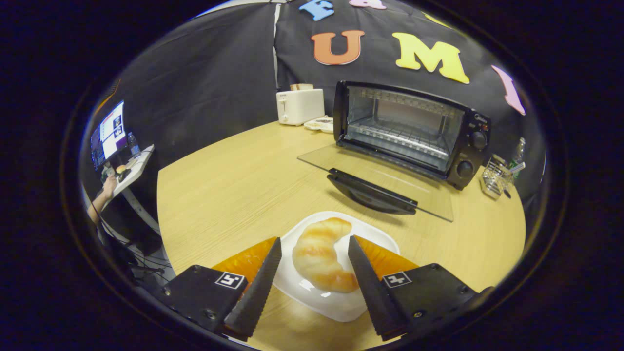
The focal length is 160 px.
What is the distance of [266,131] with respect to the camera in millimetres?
607

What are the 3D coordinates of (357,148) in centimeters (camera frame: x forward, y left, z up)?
(36.6, -11.0, 8.4)

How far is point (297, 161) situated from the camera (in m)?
0.365

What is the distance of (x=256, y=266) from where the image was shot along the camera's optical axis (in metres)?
0.088

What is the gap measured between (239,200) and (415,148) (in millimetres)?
417

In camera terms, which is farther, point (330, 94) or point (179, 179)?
point (330, 94)

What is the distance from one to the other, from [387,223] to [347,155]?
22.8 centimetres

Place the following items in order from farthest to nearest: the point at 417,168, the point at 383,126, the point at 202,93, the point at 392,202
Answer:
the point at 202,93 → the point at 383,126 → the point at 417,168 → the point at 392,202

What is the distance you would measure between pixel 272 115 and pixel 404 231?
0.849m

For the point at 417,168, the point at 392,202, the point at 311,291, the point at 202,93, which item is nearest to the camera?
the point at 311,291

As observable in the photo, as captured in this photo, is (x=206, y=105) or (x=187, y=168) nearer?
(x=187, y=168)

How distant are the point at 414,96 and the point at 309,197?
306 mm

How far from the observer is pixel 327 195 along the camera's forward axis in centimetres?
25.8

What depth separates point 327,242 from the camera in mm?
153

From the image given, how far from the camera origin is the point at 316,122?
57.2 cm

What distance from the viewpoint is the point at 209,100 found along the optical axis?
697 millimetres

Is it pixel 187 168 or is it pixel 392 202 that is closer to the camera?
pixel 392 202

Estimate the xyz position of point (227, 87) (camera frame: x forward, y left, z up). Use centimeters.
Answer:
(68.2, 51.9, 63.9)

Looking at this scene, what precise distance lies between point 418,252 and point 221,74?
1.202m

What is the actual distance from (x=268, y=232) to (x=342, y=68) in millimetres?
810

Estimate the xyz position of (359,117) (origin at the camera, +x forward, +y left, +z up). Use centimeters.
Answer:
(40.3, -13.3, 20.1)

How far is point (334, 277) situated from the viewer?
117mm

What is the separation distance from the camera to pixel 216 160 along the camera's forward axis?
0.405m
